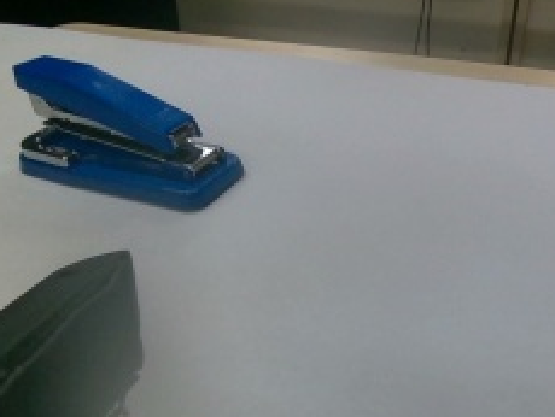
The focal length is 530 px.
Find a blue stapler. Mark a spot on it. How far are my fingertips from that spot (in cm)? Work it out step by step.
Where the fingertips would meet: at (385, 263), depth ≈ 11.2 cm
Blue stapler: at (117, 145), depth ≈ 28.3 cm
Forward = object depth - fingertip depth = 28.3 - 11.2 = 17.1 cm
Right of the fingertips ≈ -13.2 cm
Down from the fingertips ≈ -5.4 cm
Distance = sqrt(forward^2 + right^2 + down^2) = sqrt(17.1^2 + (-13.2)^2 + (-5.4)^2) = 22.3 cm
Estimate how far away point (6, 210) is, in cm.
27.4
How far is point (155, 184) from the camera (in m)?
0.271
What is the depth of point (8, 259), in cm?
24.1
